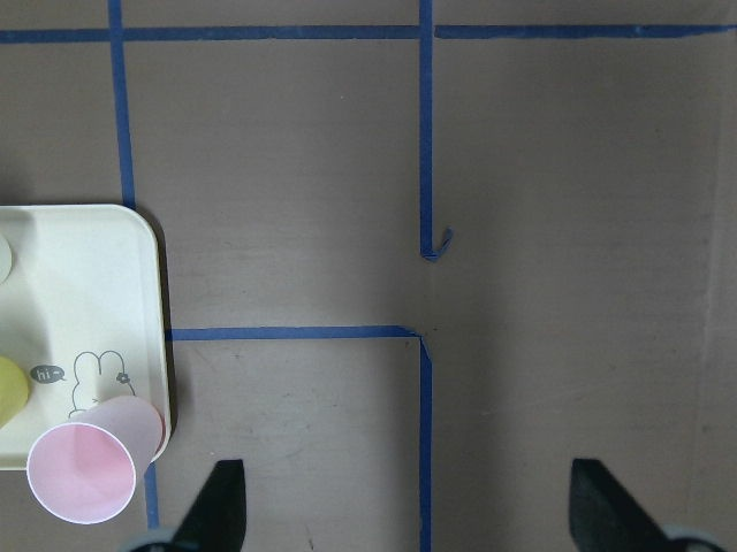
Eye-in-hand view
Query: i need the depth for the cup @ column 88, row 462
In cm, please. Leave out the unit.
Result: 43.0
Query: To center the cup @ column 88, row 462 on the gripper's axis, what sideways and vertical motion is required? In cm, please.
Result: left: 24.3, then down: 12.1
